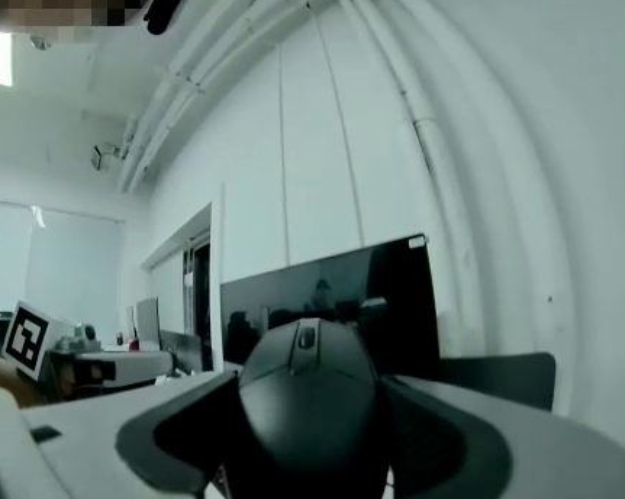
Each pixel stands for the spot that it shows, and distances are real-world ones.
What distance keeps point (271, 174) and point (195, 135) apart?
133.0 centimetres

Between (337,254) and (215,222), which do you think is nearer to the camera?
(337,254)

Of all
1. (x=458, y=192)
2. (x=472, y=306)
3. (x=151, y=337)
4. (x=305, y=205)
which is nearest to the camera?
(x=472, y=306)

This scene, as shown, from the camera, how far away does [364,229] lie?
0.644 metres

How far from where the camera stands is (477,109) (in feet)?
1.532

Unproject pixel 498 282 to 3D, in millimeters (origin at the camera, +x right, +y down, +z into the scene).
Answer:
(424, 66, 408)

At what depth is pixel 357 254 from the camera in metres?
0.375

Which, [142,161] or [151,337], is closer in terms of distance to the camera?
[151,337]

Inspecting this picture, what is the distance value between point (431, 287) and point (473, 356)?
236 mm

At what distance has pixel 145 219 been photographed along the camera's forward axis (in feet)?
8.373

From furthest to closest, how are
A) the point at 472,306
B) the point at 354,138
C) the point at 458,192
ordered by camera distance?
1. the point at 354,138
2. the point at 458,192
3. the point at 472,306

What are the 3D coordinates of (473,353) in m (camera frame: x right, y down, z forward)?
(0.330, 0.205, 0.357)

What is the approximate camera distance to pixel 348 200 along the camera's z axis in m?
0.691

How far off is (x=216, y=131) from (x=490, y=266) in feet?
5.614

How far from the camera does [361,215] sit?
2.154 ft

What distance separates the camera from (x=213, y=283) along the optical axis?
1.083 metres

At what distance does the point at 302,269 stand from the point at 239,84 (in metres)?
1.567

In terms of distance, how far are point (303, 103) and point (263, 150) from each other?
0.287 meters

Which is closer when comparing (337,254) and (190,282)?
(337,254)

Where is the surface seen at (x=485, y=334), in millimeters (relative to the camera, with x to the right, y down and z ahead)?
(401, 189, 406)

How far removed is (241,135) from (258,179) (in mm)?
399

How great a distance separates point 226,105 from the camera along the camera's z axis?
1397mm

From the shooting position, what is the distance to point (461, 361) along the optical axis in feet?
1.046
